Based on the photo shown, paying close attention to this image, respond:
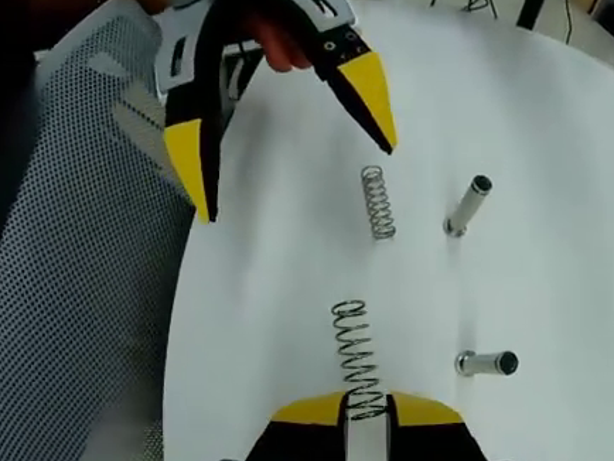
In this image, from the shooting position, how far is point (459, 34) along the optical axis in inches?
12.23

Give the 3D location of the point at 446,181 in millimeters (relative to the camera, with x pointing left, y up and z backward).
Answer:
(-105, 40, -210)

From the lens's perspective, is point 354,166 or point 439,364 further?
point 354,166

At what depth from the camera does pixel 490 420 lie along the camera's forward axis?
0.133m

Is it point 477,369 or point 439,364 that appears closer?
point 477,369

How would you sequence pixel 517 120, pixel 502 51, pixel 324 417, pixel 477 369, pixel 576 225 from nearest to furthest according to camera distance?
pixel 324 417 < pixel 477 369 < pixel 576 225 < pixel 517 120 < pixel 502 51

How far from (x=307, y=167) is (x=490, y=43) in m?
0.331

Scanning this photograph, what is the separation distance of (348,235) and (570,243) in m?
0.183

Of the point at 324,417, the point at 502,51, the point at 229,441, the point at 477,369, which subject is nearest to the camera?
the point at 324,417

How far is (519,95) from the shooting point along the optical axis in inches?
9.77

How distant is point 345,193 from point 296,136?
0.074 meters

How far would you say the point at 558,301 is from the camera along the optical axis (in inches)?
6.13

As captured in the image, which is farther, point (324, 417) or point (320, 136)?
point (320, 136)

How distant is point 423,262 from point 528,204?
10.8cm

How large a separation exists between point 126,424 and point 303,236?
20.0 cm

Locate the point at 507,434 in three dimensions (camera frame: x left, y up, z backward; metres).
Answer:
(-0.123, -0.129, -0.125)

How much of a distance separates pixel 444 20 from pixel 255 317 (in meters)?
0.460

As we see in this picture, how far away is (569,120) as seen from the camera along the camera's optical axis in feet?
0.747

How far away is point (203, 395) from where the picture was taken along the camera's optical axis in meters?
0.172

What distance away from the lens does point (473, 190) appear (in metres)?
0.146

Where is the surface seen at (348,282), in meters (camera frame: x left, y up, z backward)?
(-0.027, -0.033, -0.189)

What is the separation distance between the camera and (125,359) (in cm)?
18.5

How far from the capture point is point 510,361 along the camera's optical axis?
10.2cm
